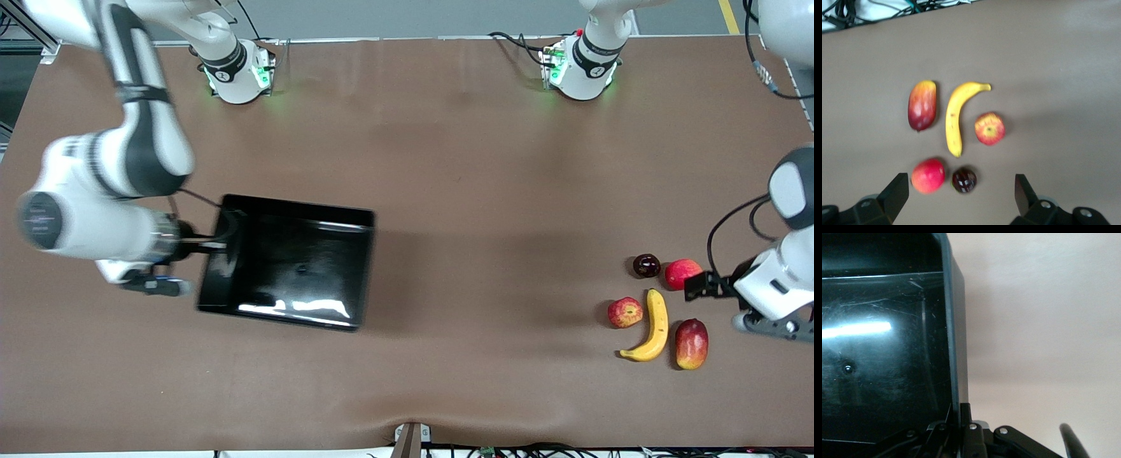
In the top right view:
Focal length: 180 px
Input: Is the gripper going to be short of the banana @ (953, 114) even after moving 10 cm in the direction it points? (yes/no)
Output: Yes
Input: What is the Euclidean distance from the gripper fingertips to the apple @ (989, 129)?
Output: Something like 22.9 cm.
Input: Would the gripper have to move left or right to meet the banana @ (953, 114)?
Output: Left, that's it.
